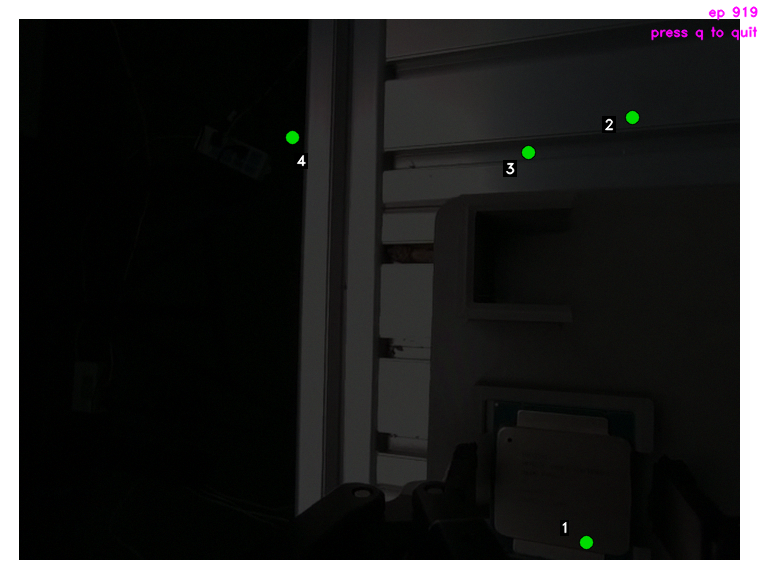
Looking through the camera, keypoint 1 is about 0.136 m away.
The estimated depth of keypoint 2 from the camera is 0.143 m.
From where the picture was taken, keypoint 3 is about 0.155 m away.
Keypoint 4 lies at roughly 0.982 m from the camera.
